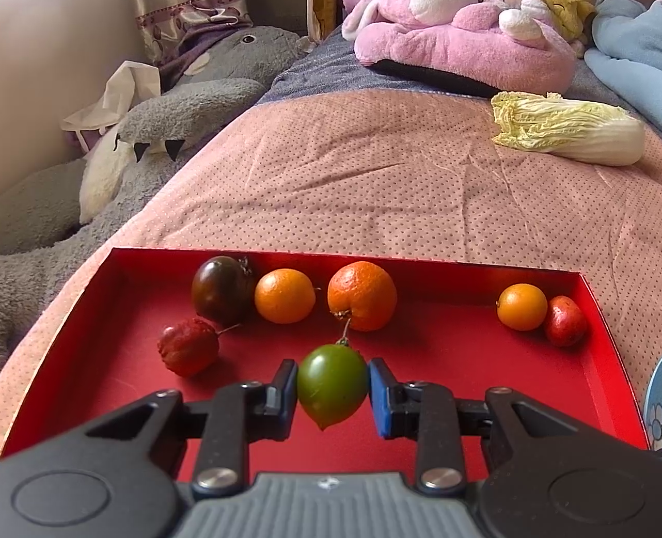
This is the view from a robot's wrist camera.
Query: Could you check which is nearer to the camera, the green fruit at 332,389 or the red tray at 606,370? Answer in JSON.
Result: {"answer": "green fruit"}
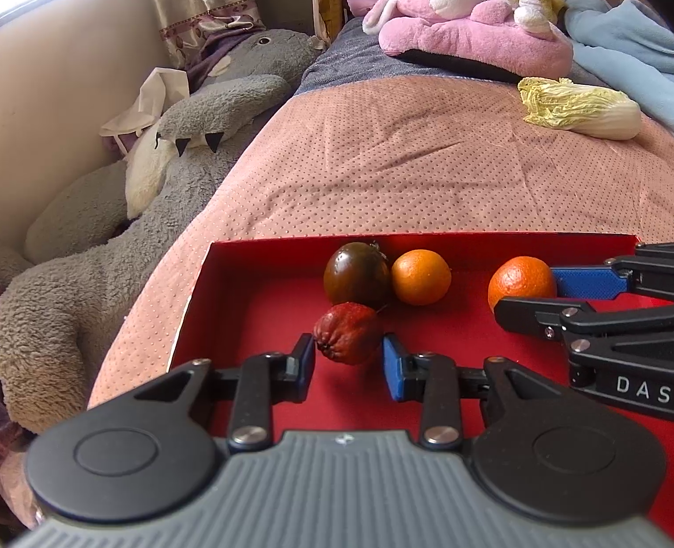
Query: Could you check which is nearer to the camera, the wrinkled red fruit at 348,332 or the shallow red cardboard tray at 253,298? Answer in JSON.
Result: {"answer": "wrinkled red fruit"}
